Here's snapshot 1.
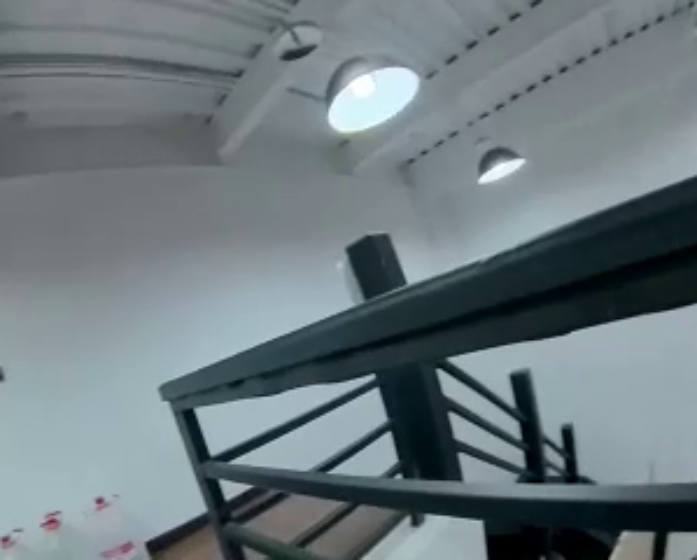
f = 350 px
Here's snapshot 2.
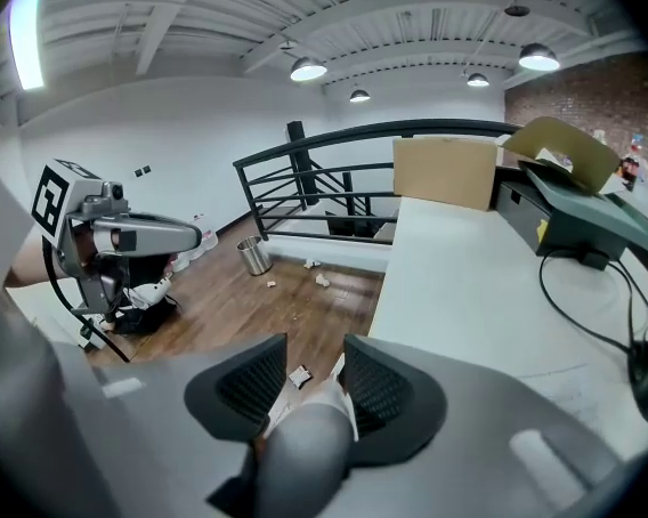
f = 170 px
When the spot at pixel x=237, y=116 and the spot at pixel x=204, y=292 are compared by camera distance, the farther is the spot at pixel x=237, y=116.
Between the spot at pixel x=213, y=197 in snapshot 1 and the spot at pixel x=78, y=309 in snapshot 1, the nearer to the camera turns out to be the spot at pixel x=78, y=309 in snapshot 1.
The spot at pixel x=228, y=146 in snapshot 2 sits 7.8 ft from the camera.
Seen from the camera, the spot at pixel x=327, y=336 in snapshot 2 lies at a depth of 3.1 ft.
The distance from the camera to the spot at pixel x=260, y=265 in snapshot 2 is 5.0 ft.
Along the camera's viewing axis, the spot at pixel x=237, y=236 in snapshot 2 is 8.0 ft out.
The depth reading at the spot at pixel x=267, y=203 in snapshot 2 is 11.3 ft.
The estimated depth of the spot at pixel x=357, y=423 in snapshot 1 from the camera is 10.5 ft.
